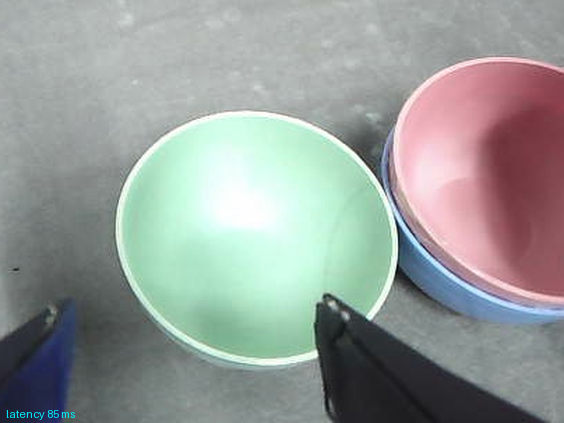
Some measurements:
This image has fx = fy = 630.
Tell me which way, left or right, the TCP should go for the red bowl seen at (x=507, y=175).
right
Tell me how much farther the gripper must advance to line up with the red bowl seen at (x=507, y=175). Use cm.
28.6cm
